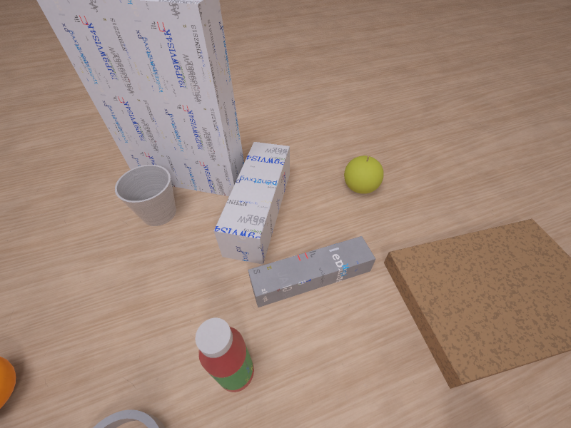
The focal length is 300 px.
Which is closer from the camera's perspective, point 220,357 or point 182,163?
point 220,357

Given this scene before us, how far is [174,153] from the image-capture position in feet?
1.620

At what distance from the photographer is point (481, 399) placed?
1.125 feet

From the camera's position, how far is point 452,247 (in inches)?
17.15

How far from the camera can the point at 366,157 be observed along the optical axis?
520mm

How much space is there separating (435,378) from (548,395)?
5.00 inches

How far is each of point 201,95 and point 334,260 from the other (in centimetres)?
28.9

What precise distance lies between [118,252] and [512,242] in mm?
604

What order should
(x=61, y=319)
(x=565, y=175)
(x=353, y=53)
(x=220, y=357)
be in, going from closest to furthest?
(x=220, y=357)
(x=61, y=319)
(x=565, y=175)
(x=353, y=53)

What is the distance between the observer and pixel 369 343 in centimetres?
38.3

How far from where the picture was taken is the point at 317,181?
571mm

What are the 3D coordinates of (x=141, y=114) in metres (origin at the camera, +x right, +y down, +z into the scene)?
(-0.216, -0.150, 0.447)

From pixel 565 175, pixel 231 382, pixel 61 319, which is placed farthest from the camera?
pixel 565 175

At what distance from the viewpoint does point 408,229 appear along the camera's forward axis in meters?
0.497

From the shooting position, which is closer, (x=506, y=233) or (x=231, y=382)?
(x=231, y=382)

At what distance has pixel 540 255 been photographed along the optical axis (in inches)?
16.74

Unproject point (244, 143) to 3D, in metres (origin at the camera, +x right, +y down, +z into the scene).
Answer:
(-0.090, -0.153, 0.647)

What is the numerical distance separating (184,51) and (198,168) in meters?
0.196

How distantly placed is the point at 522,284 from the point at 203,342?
0.414m

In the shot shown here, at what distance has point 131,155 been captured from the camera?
52.4cm

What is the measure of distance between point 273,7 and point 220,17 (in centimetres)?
103.5

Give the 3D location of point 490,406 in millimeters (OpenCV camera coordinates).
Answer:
(234, 220, 338)
